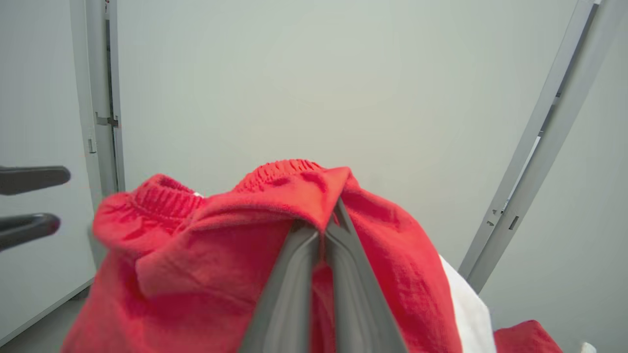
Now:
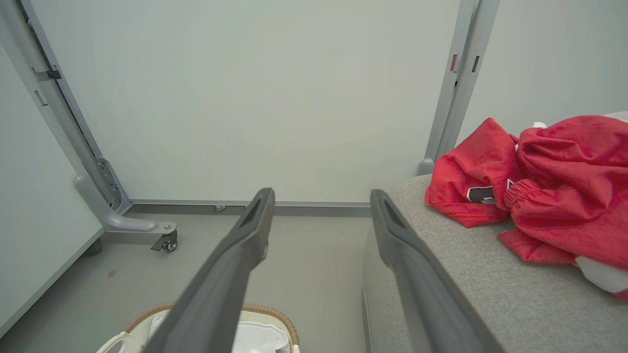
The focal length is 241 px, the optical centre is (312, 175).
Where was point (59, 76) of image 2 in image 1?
[116, 125]
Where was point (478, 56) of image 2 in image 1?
[517, 216]
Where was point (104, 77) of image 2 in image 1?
[157, 138]
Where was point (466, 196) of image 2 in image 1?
out of view
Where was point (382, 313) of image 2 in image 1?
out of view
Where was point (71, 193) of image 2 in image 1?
[81, 237]
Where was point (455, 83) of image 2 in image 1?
[490, 234]
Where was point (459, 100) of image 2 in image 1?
[492, 251]
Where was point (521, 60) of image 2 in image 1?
[561, 230]
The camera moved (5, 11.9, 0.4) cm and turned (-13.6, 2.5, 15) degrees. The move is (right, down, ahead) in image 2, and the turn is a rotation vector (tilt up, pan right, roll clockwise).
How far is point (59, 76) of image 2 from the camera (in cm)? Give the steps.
Match in image 1: (116, 125)
Lens distortion: too large to triangulate
Estimated depth ~ 58.1 cm
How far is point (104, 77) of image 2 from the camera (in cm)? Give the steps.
Match in image 1: (157, 138)
Lens distortion: too large to triangulate
Estimated depth ~ 59.0 cm
